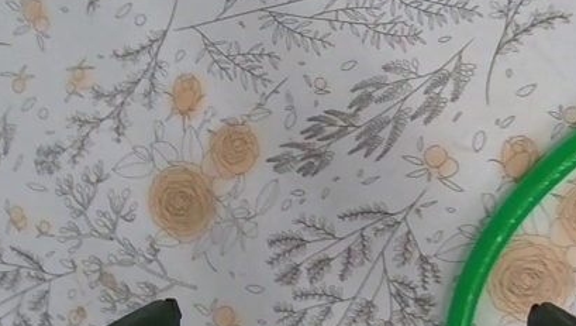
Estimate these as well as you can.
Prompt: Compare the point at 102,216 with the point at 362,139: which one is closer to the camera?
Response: the point at 362,139

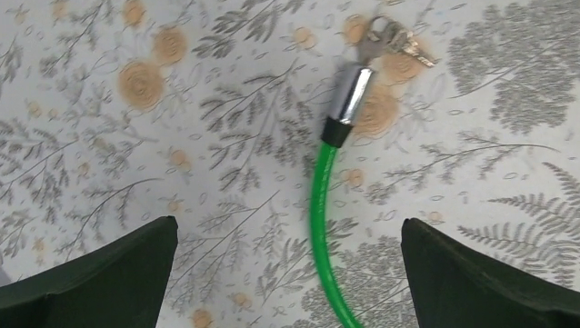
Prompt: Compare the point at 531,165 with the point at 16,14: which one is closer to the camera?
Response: the point at 531,165

